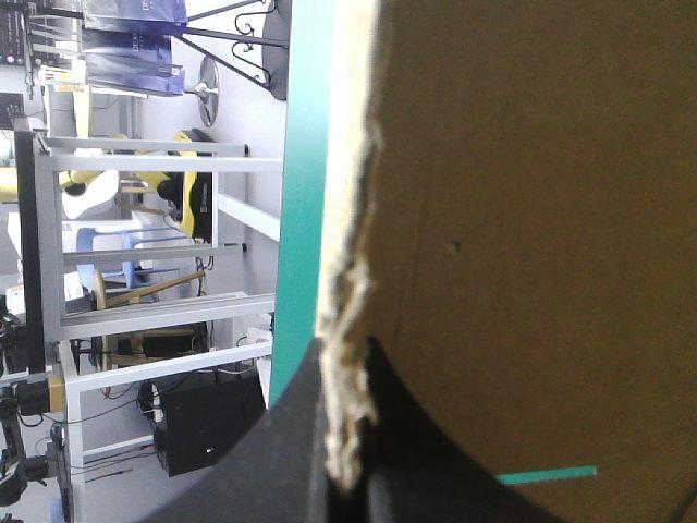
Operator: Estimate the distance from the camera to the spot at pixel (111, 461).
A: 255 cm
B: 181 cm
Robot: A
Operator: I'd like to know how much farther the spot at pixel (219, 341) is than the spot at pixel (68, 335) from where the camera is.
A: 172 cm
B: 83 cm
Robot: A
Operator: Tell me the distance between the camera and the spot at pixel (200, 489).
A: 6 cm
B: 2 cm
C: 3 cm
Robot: A
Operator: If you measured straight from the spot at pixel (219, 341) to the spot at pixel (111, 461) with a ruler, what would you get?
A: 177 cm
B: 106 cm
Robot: B
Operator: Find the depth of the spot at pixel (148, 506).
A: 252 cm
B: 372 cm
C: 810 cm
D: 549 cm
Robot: A
